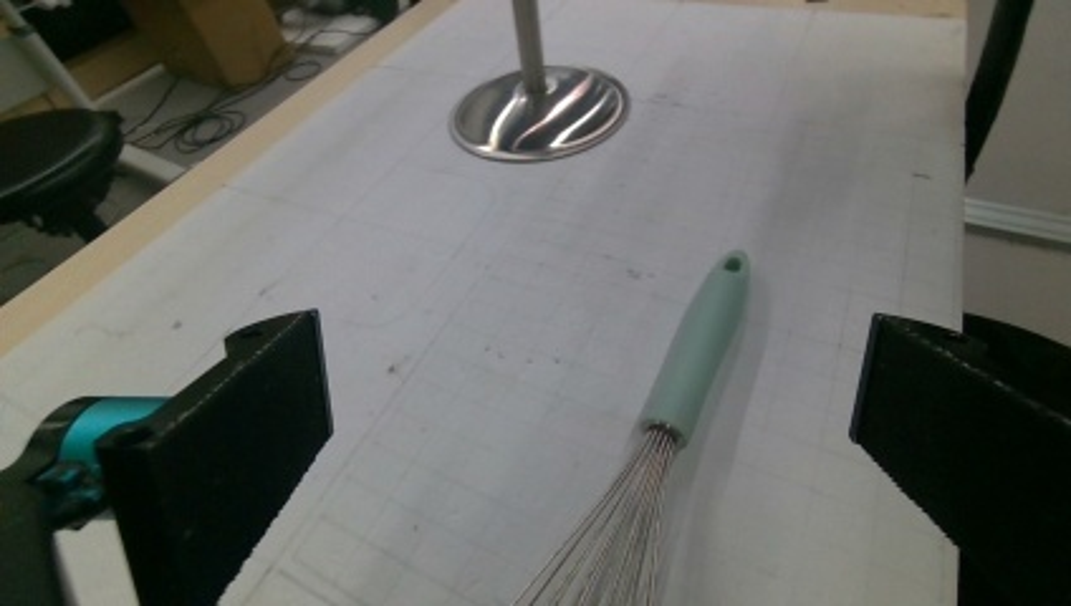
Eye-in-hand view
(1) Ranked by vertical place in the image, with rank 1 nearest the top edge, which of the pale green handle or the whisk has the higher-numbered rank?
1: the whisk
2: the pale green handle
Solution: 1
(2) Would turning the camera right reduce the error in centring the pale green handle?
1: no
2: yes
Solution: 2
